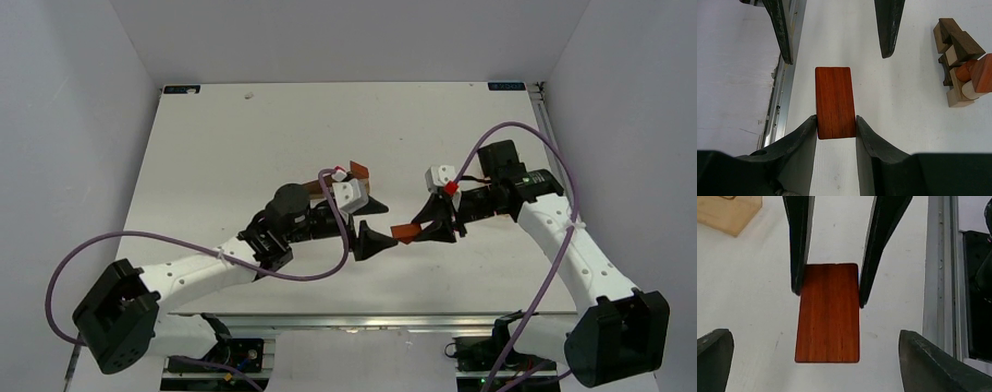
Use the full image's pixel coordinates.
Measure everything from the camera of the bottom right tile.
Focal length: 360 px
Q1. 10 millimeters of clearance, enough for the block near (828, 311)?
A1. Nope.

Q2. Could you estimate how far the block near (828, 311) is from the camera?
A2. 179 millimeters.

